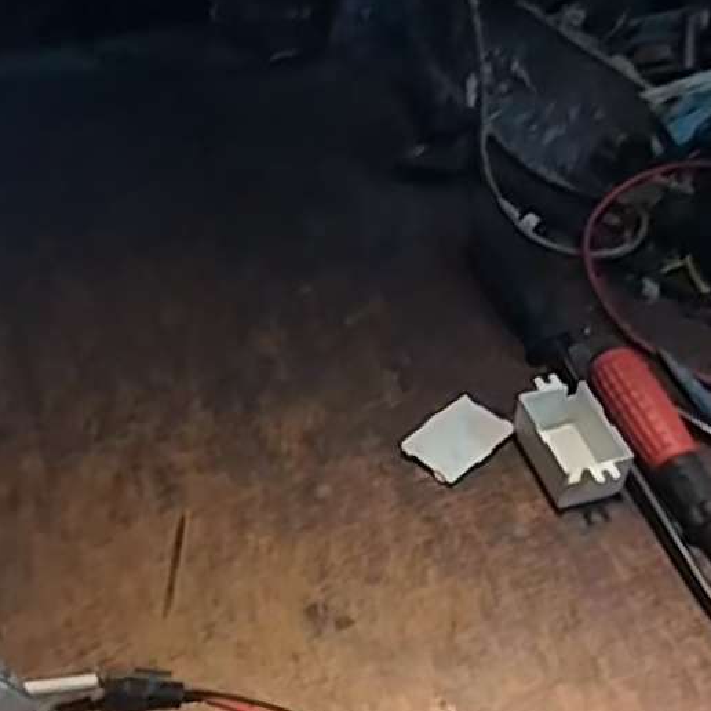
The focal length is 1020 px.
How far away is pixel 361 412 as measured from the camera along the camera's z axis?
401mm

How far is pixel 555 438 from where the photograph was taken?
1.319 feet

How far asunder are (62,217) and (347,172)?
145mm

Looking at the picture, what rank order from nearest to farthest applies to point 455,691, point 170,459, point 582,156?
point 455,691 → point 170,459 → point 582,156

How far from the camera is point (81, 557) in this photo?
1.142ft

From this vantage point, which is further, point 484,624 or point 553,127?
point 553,127

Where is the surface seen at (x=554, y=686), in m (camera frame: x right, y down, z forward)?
(0.063, 0.105, 0.318)

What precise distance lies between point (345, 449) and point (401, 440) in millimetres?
22

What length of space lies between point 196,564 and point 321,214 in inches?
8.42

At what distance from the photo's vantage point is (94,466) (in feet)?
1.238

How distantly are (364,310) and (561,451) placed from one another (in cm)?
10.6

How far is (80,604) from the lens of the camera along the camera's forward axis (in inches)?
13.21

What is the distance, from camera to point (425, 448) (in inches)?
15.18

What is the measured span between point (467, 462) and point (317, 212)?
0.175 m

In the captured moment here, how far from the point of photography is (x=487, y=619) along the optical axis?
335 mm

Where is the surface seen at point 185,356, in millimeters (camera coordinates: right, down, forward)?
(-70, 0, 422)

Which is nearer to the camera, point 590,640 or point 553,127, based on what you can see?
point 590,640

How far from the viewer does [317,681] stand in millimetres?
319

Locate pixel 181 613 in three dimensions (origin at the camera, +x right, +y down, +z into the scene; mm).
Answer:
(-57, 85, 334)

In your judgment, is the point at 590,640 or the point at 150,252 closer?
the point at 590,640

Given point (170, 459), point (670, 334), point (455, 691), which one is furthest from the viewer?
point (670, 334)

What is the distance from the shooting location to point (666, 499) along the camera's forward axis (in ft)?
1.196

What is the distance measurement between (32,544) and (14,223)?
0.190 metres
